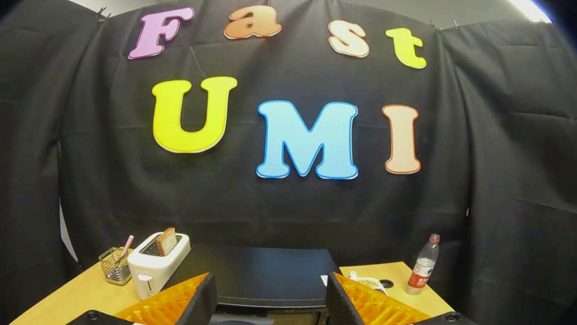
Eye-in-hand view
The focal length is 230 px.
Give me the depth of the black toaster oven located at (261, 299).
294 millimeters

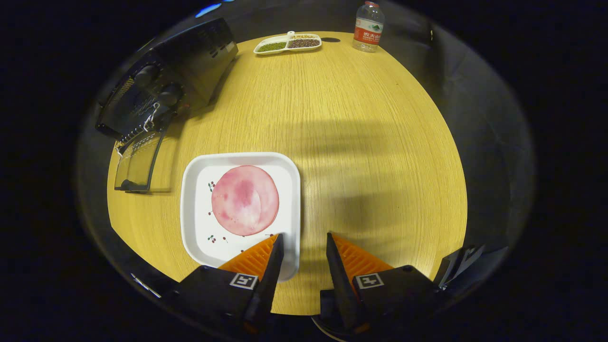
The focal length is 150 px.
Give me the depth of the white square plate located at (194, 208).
149 millimeters

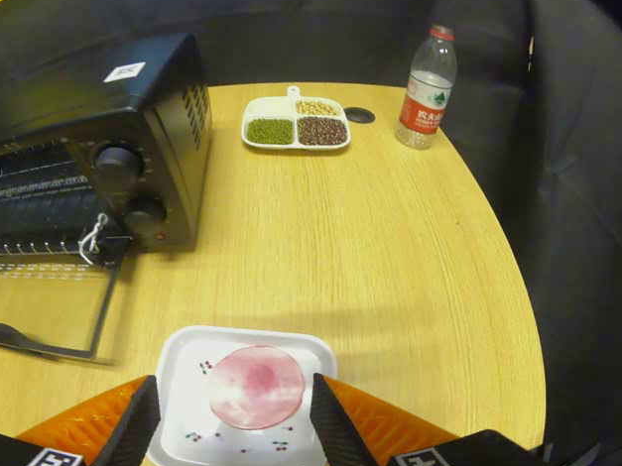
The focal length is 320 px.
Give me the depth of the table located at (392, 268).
328 millimeters

